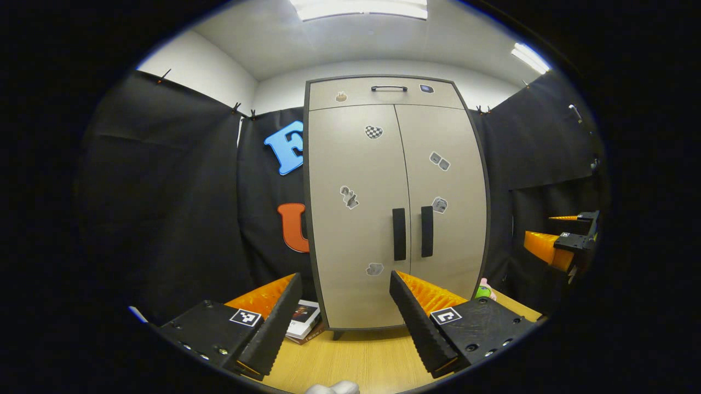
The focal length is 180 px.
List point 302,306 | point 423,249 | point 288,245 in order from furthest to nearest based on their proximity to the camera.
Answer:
point 288,245 → point 302,306 → point 423,249

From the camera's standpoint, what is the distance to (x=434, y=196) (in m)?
0.418

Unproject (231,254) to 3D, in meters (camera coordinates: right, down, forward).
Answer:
(-0.607, 0.320, 0.718)

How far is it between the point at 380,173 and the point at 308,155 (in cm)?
18.8

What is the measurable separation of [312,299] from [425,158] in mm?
1032

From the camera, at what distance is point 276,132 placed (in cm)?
92.1

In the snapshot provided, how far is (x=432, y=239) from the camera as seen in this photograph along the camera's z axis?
392 mm

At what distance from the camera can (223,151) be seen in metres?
0.728

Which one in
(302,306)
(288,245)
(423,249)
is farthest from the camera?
(288,245)

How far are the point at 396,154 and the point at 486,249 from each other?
0.411m

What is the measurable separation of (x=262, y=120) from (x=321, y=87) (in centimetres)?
70.3

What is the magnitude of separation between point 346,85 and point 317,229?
1.615 ft

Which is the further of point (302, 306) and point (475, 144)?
point (302, 306)

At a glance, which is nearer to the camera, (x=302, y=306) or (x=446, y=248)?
(x=446, y=248)

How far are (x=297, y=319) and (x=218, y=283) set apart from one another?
44.8cm

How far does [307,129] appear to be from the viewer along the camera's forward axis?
0.430m

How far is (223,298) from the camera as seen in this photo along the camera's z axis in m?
0.579

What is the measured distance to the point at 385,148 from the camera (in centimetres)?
42.3

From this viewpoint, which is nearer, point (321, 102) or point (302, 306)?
point (321, 102)

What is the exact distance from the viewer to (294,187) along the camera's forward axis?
3.031ft

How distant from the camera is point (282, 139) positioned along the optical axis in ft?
3.019

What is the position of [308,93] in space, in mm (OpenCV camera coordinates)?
(-126, -371, 438)

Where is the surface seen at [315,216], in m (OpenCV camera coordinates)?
(-0.083, 0.047, 0.425)
